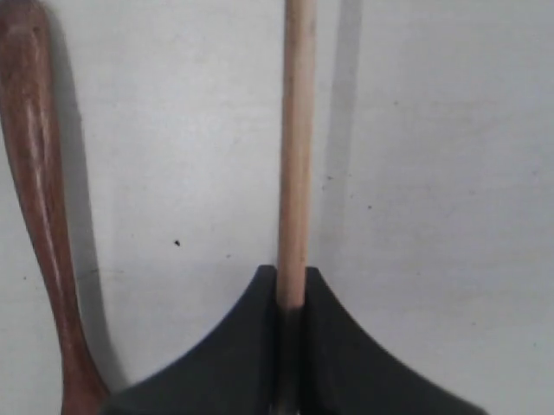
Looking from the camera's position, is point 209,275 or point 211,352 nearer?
point 211,352

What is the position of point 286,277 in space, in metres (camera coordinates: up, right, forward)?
(-0.022, 0.003, 0.108)

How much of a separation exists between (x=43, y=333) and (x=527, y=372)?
0.500 feet

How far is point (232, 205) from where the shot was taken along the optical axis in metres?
0.127

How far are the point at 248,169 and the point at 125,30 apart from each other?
51 mm

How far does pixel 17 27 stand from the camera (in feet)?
0.357

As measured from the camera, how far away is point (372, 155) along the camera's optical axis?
0.396 feet

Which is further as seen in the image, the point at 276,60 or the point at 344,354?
the point at 276,60

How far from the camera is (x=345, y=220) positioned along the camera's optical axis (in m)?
0.125

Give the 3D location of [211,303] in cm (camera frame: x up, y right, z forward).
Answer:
(-3.5, -2.0, 13.4)

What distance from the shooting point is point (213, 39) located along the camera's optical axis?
11.7cm

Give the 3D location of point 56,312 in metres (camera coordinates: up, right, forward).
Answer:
(-0.035, -0.064, 0.126)

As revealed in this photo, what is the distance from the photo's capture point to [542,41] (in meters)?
0.112

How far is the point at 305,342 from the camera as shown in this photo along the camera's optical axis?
0.085 meters

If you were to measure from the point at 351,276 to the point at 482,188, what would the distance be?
0.147ft

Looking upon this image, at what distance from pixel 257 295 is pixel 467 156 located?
0.229 ft

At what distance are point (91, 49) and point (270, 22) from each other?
51mm

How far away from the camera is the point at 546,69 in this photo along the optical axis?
0.113m

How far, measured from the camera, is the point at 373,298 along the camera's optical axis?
130 millimetres

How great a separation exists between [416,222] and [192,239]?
0.067 meters

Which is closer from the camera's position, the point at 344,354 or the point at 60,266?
the point at 344,354
